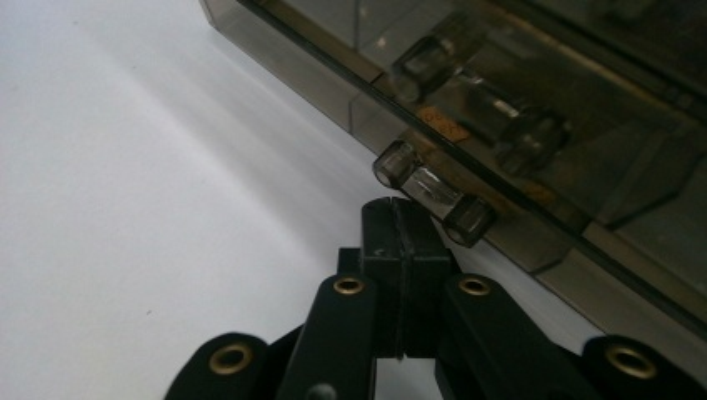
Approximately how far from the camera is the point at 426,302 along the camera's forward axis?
70mm

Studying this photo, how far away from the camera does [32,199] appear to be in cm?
12.4

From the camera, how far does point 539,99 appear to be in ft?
0.213

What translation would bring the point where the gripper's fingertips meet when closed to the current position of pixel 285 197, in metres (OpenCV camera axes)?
(-0.031, -0.007, 0.008)

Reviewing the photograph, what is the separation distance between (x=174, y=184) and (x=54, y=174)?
45mm

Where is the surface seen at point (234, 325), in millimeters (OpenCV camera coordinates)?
(-35, 37, 106)

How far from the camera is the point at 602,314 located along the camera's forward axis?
0.086 metres

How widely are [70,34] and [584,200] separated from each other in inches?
7.85

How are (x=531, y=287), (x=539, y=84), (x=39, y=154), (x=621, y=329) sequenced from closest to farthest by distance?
(x=539, y=84) < (x=621, y=329) < (x=531, y=287) < (x=39, y=154)

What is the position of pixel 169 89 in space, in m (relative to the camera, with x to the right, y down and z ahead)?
(-0.072, -0.043, 0.140)

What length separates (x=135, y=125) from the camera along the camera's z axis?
0.441 ft

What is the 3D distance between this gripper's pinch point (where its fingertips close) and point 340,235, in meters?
0.014

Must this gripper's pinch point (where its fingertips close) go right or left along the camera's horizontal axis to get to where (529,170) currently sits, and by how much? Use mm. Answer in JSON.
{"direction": "right", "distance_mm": 23}

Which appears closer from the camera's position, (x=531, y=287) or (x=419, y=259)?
(x=419, y=259)

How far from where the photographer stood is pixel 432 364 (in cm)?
9.9

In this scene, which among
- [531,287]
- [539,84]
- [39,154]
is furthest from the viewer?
[39,154]

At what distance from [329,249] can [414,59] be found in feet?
0.209

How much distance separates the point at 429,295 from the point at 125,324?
0.301ft

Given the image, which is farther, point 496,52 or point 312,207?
point 312,207

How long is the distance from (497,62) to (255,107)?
94 millimetres

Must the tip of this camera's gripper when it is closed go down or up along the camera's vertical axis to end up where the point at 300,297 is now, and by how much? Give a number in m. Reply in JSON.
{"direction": "down", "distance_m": 0.023}

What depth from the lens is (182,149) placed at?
0.130 meters

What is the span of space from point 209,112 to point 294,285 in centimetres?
7.4

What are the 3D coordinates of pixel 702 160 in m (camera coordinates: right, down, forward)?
(0.051, -0.006, 0.053)

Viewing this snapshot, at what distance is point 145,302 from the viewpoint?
10.9 centimetres

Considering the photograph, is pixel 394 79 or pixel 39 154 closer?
pixel 394 79

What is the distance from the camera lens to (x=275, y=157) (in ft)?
0.417
